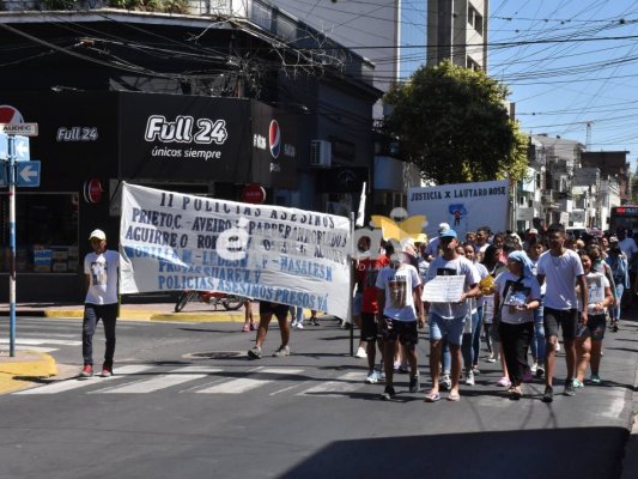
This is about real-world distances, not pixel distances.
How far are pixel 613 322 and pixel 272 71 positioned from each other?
14042mm

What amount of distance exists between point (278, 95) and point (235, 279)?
57.3 ft

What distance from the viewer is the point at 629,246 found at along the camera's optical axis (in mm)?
25864

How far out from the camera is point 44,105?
81.3 ft

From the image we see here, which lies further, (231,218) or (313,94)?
(313,94)

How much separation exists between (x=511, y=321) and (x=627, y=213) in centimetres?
5021

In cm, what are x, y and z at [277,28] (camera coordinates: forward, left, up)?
(3004, 132, 663)

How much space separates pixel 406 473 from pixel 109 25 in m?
20.7

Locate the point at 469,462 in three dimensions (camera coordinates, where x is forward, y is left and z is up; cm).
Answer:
(769, -121, -180)

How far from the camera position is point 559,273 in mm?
11046

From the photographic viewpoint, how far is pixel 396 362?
13.2 m

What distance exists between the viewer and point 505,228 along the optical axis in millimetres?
23423

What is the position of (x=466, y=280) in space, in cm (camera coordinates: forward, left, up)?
(1071, -165, -46)

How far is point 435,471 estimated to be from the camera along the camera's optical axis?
7400 mm

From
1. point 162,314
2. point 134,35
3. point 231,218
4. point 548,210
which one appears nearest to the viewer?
point 231,218

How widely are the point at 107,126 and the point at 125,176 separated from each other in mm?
1354

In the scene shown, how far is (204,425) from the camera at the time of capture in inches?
358

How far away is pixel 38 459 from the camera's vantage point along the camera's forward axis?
7.73 metres

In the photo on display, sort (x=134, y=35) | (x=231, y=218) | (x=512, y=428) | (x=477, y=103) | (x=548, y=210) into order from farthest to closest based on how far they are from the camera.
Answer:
1. (x=548, y=210)
2. (x=477, y=103)
3. (x=134, y=35)
4. (x=231, y=218)
5. (x=512, y=428)

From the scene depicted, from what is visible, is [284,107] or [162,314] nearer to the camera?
[162,314]

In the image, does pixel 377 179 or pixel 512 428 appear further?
pixel 377 179

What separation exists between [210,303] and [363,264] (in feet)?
33.3

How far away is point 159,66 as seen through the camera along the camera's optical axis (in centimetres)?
2601
